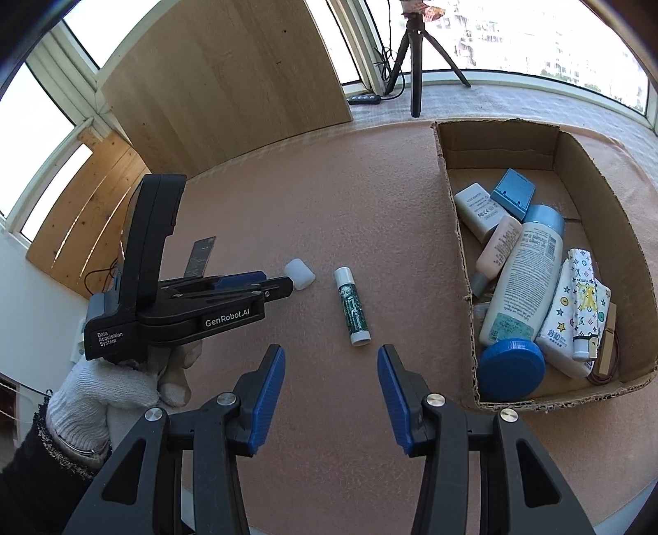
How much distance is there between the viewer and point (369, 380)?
187 mm

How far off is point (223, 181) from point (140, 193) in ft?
1.256

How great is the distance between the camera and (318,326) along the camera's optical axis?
225mm

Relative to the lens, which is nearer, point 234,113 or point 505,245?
point 505,245

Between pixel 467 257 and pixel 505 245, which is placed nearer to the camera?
pixel 505 245

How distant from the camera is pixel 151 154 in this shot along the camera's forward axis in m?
0.478

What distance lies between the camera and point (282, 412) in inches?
7.83

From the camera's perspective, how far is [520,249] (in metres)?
0.155

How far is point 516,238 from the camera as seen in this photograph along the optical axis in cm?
15.8

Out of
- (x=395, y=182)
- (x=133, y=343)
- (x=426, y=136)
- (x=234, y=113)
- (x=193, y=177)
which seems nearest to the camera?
(x=133, y=343)

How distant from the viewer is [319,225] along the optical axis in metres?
0.281

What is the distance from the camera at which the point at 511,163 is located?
0.693 ft

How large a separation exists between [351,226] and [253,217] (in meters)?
0.151

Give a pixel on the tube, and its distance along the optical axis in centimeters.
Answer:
(351, 305), 20.6 centimeters

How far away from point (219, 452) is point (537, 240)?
228 millimetres

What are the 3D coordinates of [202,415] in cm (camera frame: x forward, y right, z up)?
(6.6, -4.1, -4.1)

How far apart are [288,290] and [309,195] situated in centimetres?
14.6

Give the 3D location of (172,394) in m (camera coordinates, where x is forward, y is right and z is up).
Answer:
(0.136, -0.107, -0.074)
